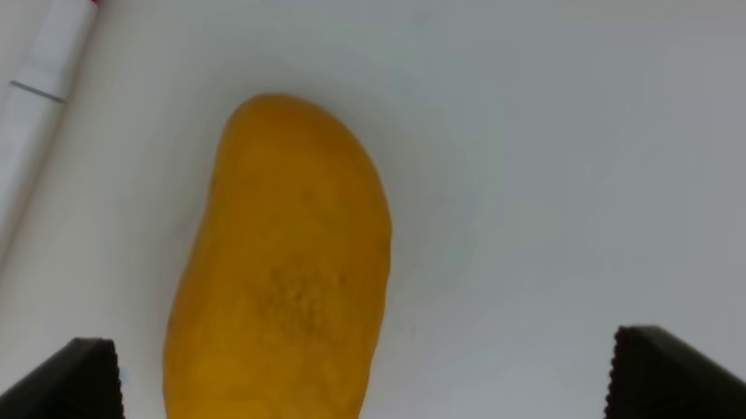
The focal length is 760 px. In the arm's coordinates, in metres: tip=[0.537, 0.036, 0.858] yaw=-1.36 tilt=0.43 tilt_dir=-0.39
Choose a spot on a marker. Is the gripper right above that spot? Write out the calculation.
Marker: pixel (41, 87)
Going straight down, the gripper lands at: (282, 266)
Error right in the image ≈ -0.063 m
Error up in the image ≈ 0.049 m
Image right, in the arm's axes = (cos(yaw), sin(yaw)) = (cos(-1.36), sin(-1.36)) = (0.209, -0.978)
Image up, in the arm's axes = (-sin(yaw), cos(yaw)) = (0.978, 0.209)
Move = error right × image right + error up × image up = -0.063 × (0.209, -0.978) + 0.049 × (0.978, 0.209) = (0.035, 0.072) m
Target = tip + move = (0.537, 0.036) + (0.035, 0.072) = (0.572, 0.108) m
Distance to move = √(0.035² + 0.072²) = 0.080 m
Lined up (within 0.02 m)? 0.080 ≥ 0.02, so no
